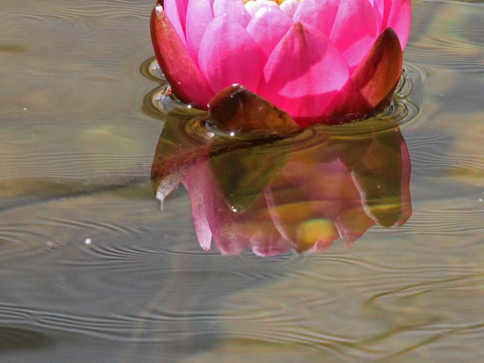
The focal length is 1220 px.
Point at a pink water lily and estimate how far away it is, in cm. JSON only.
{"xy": [283, 25], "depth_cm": 47.7}
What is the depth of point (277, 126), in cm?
48.6
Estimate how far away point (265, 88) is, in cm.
48.4
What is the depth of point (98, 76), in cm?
52.5
